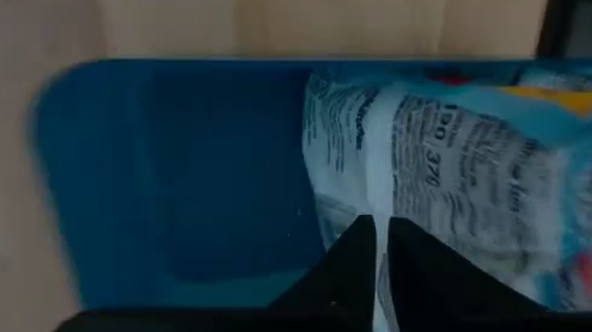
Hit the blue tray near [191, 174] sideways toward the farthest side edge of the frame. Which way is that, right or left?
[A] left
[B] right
[B]

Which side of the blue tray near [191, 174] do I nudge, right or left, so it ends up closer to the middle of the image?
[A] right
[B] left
[B]

